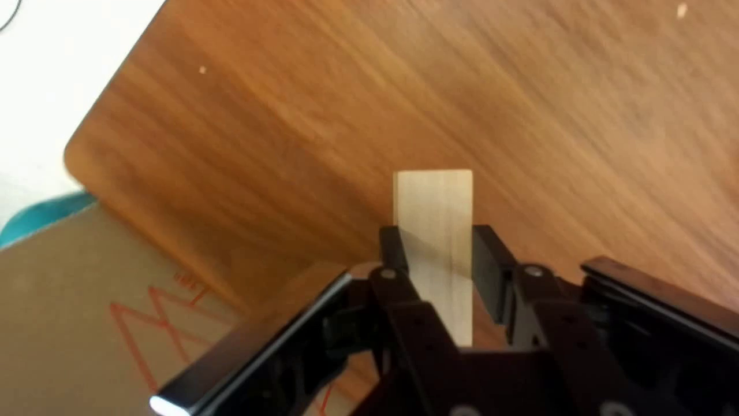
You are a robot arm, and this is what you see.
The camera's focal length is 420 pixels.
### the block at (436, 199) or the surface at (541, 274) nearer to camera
Pretty sure it's the surface at (541, 274).

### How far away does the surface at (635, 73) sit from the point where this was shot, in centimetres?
Approximately 20.3 centimetres.

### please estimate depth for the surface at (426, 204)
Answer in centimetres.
The depth is 17.9 centimetres.

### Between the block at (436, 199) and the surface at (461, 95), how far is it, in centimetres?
Around 6.5 centimetres.

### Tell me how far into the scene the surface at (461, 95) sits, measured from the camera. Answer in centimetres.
I'd estimate 21.2 centimetres.

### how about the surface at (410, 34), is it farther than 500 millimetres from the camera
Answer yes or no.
No

